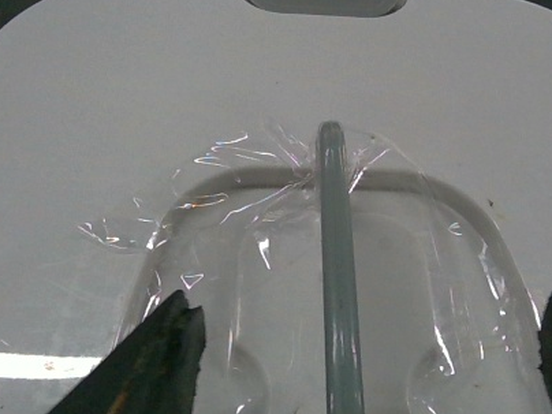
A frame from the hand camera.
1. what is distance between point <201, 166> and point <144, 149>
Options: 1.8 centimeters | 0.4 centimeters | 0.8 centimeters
1.8 centimeters
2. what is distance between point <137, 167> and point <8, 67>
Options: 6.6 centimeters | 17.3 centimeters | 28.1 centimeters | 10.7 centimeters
6.6 centimeters
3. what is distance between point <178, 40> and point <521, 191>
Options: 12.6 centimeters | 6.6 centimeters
12.6 centimeters
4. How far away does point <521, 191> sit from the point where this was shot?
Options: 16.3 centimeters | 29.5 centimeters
16.3 centimeters
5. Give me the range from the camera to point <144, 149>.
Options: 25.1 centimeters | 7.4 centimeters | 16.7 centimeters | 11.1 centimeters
16.7 centimeters
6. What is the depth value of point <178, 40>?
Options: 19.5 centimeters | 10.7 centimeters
19.5 centimeters
